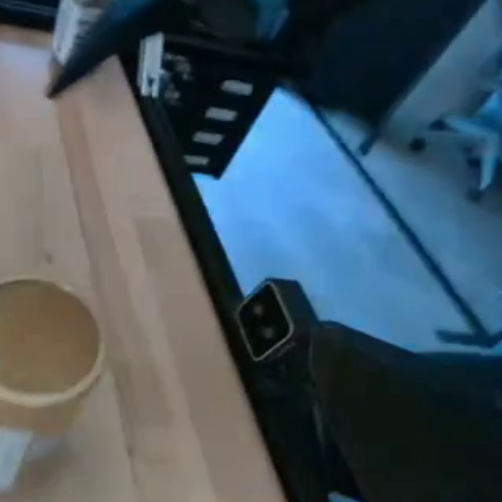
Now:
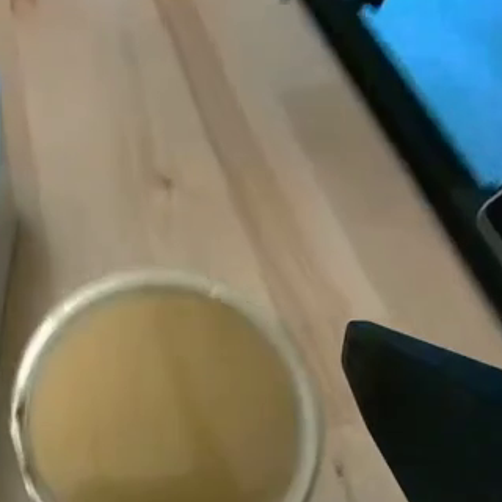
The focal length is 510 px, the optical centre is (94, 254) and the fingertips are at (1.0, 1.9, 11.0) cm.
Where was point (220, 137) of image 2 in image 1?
[90, 237]
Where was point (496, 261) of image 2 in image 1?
[243, 343]
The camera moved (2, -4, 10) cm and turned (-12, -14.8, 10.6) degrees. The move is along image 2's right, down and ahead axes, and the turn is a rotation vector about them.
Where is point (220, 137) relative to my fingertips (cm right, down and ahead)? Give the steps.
Same point in image 1: (90, 237)
Lens distortion: small
With the camera's turn undone = (90, 237) rotated by (12, 14.8, -10.6) degrees = (212, 114)
Shift in y = 114 - 137 = -23 px
Pixels from centre = 114 - 254 = -140 px
Depth = (focal length * move down - pixels from centre * move ahead) / shift = (510 * (-4) - (-140) * 10) / (-23) = (-2040 - (-1400)) / (-23) = -640 / (-23) = 27.8 cm
Right of the camera = (x - centre x) * depth / focal length = (220 - 94) * 27.8 / 510 = 6.9 cm
Down from the camera = (y - centre y) * depth / focal length = (137 - 254) * 27.8 / 510 = -6.4 cm
From the fingertips = (right, down, depth) - fingertips = (6.9, -6.4, 27.8) - (1.0, 1.9, 11.0) = (5.9, -8.3, 16.8) cm
Between the fingers? no
